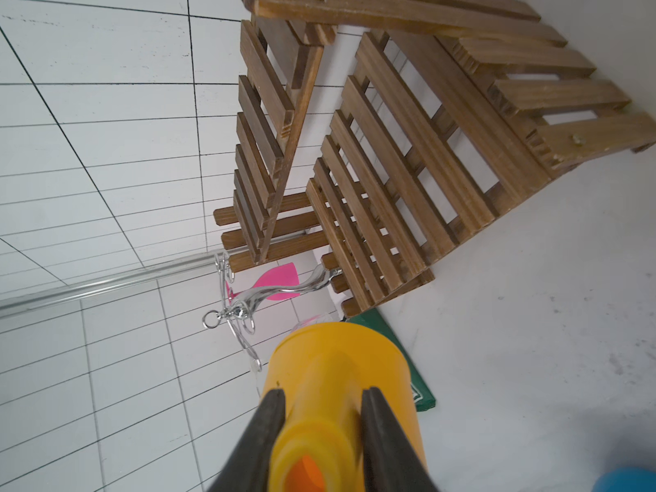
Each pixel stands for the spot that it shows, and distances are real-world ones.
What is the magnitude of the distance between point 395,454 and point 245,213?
0.33 meters

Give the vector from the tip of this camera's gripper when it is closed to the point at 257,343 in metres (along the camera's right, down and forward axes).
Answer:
(-0.199, 0.204, 0.673)

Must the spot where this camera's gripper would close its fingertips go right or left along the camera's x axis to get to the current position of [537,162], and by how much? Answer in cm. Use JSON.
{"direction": "right", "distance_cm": 13.1}

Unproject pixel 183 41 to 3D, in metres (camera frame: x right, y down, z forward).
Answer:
(-0.166, -0.219, 0.313)

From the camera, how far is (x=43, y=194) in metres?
0.41

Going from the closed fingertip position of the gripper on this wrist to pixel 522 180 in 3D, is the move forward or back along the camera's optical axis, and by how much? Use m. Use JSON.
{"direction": "forward", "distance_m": 0.087}

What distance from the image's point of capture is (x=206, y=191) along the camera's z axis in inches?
22.12

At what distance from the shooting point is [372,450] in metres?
0.07

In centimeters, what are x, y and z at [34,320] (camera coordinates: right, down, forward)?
(-68.1, 16.1, 62.3)

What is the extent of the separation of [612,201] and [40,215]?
75.4 centimetres

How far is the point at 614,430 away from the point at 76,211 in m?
0.79

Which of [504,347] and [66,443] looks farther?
[66,443]

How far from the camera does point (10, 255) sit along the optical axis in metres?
0.49

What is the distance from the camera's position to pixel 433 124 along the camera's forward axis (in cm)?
23.2

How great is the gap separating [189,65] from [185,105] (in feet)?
0.19

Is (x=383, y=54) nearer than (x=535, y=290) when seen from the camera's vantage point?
Yes

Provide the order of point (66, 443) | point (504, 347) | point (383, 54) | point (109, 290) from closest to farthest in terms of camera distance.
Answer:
1. point (383, 54)
2. point (504, 347)
3. point (66, 443)
4. point (109, 290)

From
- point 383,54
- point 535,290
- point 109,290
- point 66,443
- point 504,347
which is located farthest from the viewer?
point 109,290

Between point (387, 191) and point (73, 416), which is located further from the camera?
point (73, 416)

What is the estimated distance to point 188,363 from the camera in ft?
2.27

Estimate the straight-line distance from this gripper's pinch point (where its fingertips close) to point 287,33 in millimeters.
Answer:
184

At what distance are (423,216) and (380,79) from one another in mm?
131

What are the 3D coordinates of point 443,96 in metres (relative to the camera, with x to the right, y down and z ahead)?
(0.090, -0.108, 0.216)

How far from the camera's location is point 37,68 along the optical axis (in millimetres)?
277

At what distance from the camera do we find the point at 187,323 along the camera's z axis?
0.73 m

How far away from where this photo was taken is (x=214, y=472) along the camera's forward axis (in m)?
0.62

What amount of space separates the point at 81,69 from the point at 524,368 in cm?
62.4
